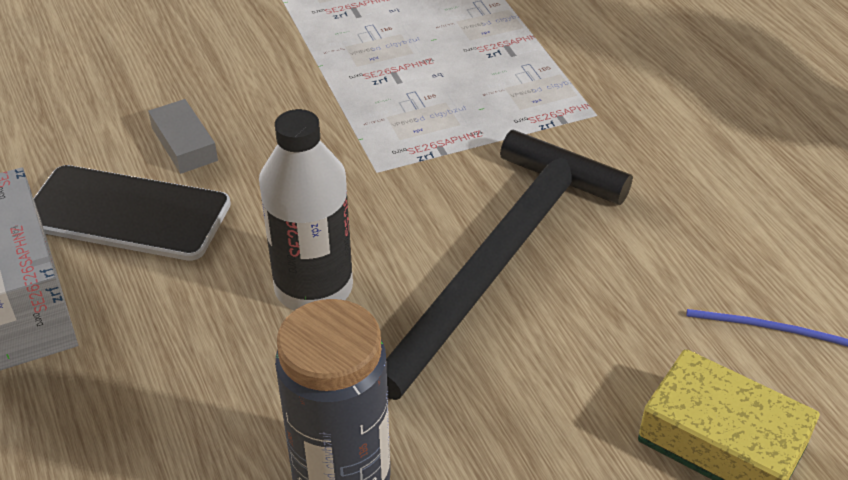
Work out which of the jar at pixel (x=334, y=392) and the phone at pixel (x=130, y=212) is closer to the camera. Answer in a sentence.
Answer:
For the jar at pixel (x=334, y=392) versus the phone at pixel (x=130, y=212), closer to the camera is the jar.
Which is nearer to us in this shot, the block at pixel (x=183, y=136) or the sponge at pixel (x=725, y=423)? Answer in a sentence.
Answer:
Between the block at pixel (x=183, y=136) and the sponge at pixel (x=725, y=423), the one more in the foreground is the sponge.
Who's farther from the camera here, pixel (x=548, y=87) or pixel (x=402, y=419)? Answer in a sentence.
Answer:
Of pixel (x=548, y=87) and pixel (x=402, y=419), the one with the larger depth is pixel (x=548, y=87).
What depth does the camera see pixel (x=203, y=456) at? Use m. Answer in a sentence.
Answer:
The z-distance from the camera to pixel (x=203, y=456) is 0.76 metres.
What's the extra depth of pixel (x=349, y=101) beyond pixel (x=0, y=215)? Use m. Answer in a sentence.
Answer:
Depth-wise, pixel (x=349, y=101) exceeds pixel (x=0, y=215) by 0.21 metres.
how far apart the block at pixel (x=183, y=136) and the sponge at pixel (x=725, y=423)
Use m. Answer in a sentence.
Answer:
The straight-line distance between the block at pixel (x=183, y=136) and the sponge at pixel (x=725, y=423) is 0.51 metres.
